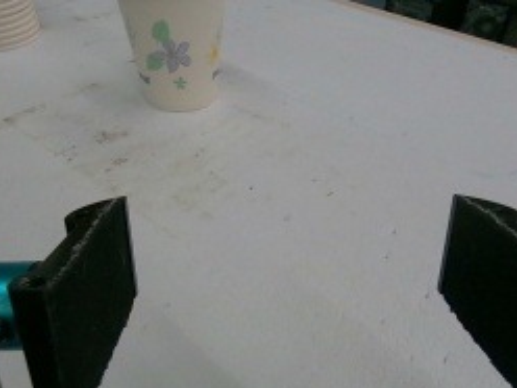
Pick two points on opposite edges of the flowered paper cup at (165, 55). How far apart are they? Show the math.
Actual size ≈ 5.6 cm
Endpoints: (134, 55), (219, 55)
Size in pixels = 219 − 134 = 85 px
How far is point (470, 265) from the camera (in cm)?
10.5
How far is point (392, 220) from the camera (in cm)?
24.1
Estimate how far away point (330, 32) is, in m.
0.425
